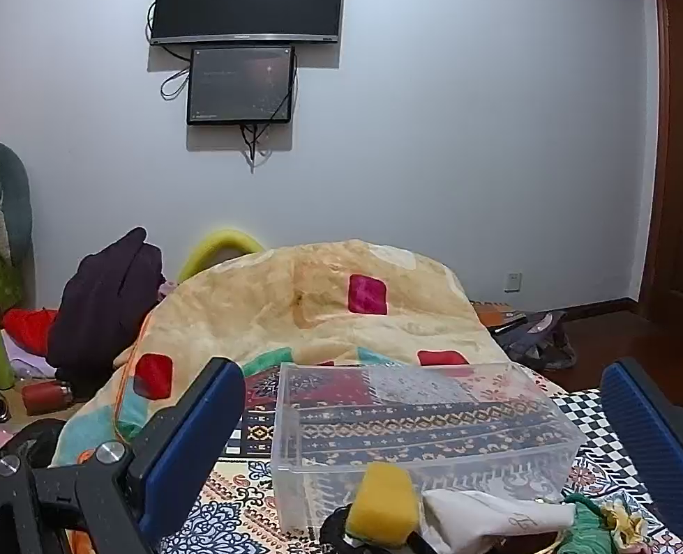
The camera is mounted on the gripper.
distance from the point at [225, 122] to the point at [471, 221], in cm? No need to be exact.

110 centimetres.

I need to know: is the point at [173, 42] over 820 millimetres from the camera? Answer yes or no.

Yes.

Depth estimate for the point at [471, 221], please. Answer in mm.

1797 millimetres.

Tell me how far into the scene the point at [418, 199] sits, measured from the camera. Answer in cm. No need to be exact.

173 centimetres.

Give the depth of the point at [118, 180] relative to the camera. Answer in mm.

1507 millimetres.

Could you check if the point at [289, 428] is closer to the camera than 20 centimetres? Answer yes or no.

No.

